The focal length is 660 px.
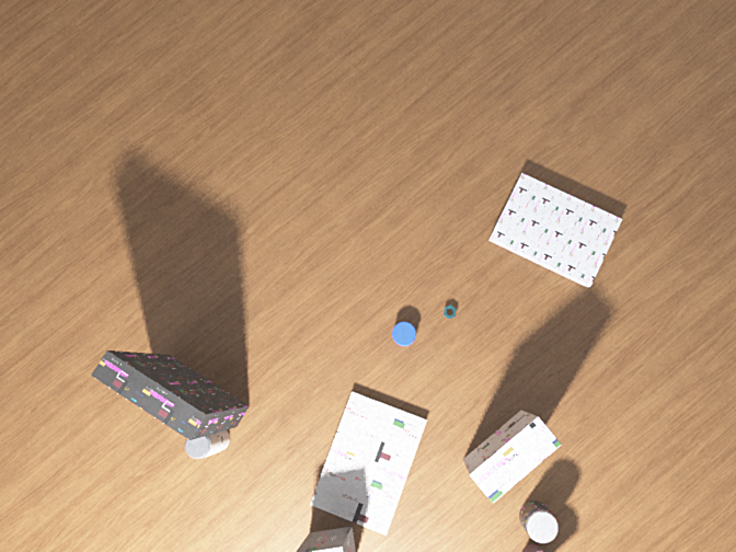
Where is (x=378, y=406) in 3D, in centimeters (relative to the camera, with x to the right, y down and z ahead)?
(2.3, 27.7, 139.9)

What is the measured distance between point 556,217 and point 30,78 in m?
1.28

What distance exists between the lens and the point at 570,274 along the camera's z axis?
139.8 centimetres

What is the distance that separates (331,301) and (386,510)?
0.46 metres

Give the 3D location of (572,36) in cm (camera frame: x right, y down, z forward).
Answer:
(47.0, -55.0, 150.2)

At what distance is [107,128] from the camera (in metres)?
1.56

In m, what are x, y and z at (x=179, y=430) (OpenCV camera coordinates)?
(-0.327, 0.269, 1.155)

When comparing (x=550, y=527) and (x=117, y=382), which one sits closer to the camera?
(x=117, y=382)

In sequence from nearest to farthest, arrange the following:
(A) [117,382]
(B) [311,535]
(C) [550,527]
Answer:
(A) [117,382] → (C) [550,527] → (B) [311,535]

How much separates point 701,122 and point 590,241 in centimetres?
37.9

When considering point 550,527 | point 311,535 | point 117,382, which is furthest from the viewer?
point 311,535

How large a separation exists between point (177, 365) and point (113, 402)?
0.19 m

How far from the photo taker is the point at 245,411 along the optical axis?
143.3cm

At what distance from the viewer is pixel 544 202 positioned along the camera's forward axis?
1426 mm

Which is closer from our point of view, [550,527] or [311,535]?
[550,527]

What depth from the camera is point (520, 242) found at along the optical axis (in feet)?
4.65

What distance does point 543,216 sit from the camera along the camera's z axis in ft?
4.66

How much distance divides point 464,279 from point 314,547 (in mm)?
624

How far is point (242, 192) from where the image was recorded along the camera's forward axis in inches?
59.63

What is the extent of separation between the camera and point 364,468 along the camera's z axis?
1383 mm

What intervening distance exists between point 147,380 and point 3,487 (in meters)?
0.57

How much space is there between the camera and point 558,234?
1.41m
